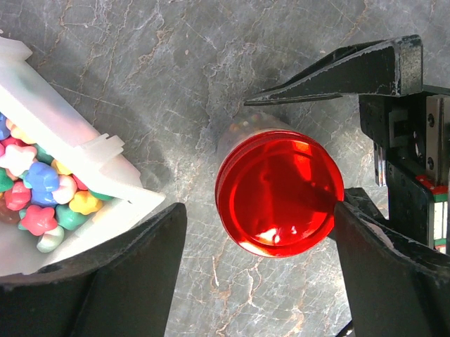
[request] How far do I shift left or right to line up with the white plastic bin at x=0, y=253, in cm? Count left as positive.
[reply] 18.7
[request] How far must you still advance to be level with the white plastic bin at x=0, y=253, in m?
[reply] 0.012
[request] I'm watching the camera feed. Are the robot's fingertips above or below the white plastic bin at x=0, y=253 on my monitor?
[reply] Above.
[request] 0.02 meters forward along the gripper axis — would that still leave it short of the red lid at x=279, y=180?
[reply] No.
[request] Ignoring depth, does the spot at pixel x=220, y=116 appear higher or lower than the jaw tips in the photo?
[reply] Higher.
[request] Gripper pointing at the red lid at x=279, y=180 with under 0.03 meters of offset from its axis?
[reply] Yes.
